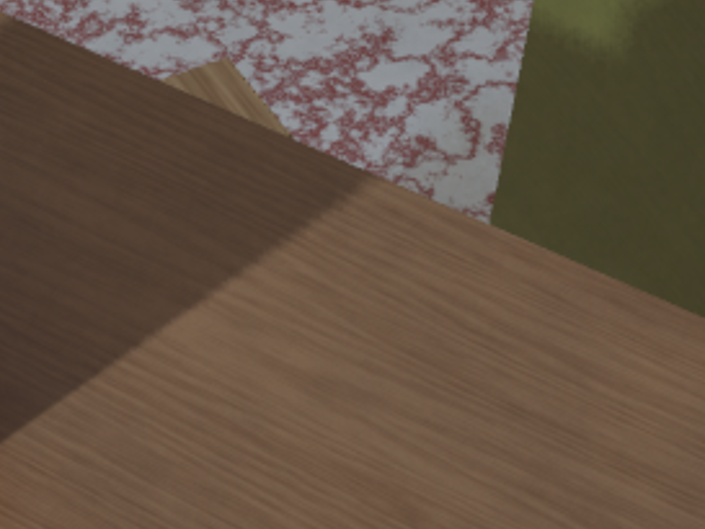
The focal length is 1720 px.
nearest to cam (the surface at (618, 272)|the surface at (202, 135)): the surface at (202, 135)
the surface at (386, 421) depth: 37.2 centimetres
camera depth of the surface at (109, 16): 208.7 centimetres
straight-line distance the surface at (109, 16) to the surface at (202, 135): 169.9 centimetres
